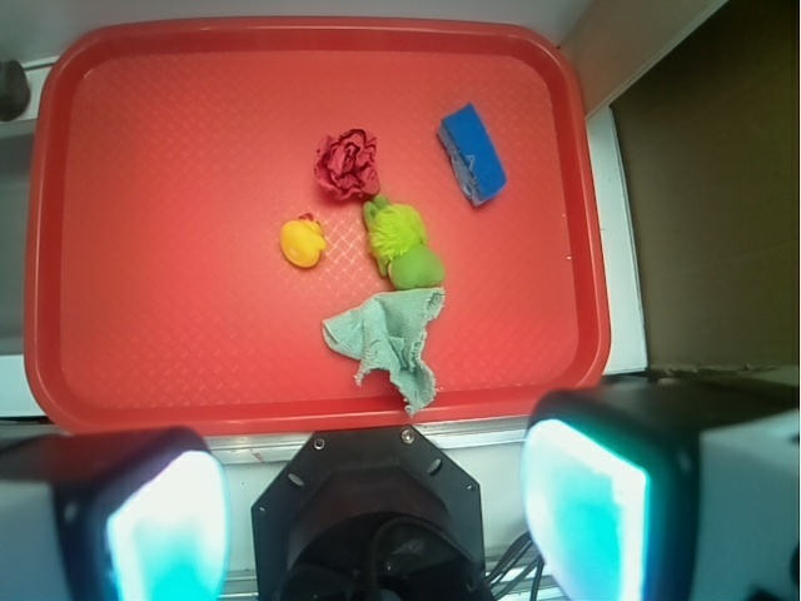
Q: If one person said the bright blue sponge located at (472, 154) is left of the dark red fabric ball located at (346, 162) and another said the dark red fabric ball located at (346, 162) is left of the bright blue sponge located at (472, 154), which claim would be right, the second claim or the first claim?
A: The second claim
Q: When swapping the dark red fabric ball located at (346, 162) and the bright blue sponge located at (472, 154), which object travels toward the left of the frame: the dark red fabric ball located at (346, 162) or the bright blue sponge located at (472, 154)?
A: The bright blue sponge
